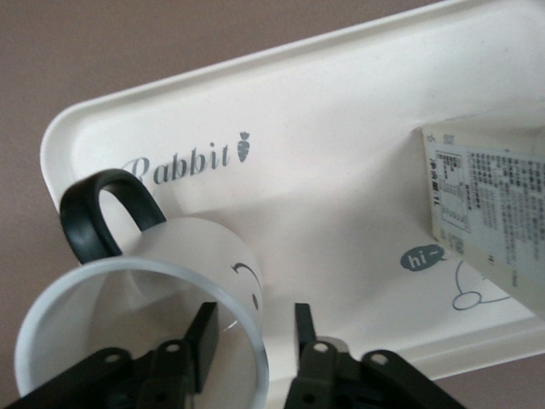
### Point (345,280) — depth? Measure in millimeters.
212

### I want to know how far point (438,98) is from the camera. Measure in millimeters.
189

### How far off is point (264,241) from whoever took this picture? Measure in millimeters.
205

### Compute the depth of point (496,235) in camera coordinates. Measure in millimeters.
127

